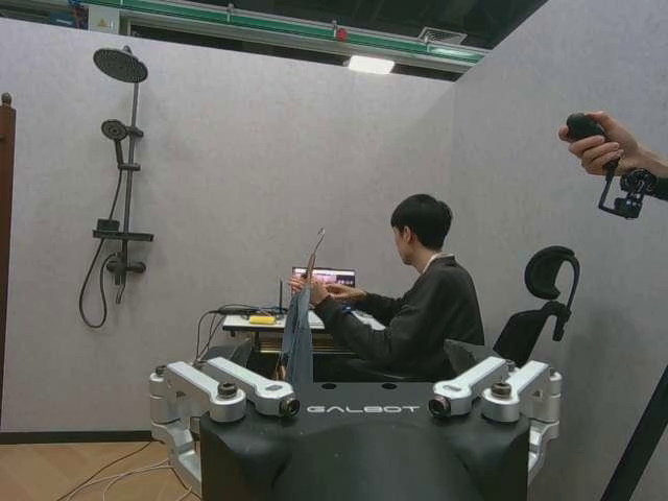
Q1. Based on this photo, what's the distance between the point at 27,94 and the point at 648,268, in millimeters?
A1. Around 2786 millimeters, point to point.

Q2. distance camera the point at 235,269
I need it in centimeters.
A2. It's 226.5 centimeters away.

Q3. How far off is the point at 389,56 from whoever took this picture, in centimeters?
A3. Roughly 408.8 centimeters from the viewpoint.

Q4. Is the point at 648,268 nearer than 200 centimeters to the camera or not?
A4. yes

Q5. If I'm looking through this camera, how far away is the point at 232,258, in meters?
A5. 2.263 meters, roughly.

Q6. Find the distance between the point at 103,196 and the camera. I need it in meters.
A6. Looks like 2.149 meters.

